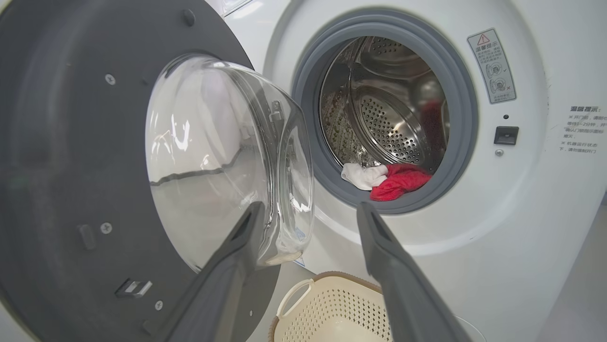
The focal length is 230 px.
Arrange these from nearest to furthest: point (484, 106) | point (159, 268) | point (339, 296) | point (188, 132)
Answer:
1. point (159, 268)
2. point (188, 132)
3. point (484, 106)
4. point (339, 296)

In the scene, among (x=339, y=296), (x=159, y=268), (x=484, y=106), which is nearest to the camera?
(x=159, y=268)

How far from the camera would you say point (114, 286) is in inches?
5.94

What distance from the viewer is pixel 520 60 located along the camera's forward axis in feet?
0.758

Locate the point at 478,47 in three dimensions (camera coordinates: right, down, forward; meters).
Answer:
(0.198, -0.160, 0.251)

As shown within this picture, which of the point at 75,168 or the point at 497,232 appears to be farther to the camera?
the point at 497,232

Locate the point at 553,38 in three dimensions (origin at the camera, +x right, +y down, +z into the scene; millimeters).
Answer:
(233, -140, 196)

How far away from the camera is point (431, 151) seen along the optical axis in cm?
67.9

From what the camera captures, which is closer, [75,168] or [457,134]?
[75,168]

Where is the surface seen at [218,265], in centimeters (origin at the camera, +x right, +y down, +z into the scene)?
(-2.7, 2.4, 7.4)

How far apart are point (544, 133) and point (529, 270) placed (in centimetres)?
18.6

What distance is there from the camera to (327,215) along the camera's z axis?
0.561 meters

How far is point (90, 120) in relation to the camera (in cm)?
15.0

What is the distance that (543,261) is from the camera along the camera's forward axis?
0.281 metres

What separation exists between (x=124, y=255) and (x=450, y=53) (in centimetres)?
38.5

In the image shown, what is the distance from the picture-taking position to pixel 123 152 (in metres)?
0.169

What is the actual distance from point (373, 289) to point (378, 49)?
63.7 cm

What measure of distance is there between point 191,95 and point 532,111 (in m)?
0.359

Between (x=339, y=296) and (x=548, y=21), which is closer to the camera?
(x=548, y=21)

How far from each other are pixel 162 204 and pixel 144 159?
39 mm

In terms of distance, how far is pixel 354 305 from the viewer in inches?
21.86

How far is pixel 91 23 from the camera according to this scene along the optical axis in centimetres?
15.5

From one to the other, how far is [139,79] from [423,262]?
471 millimetres
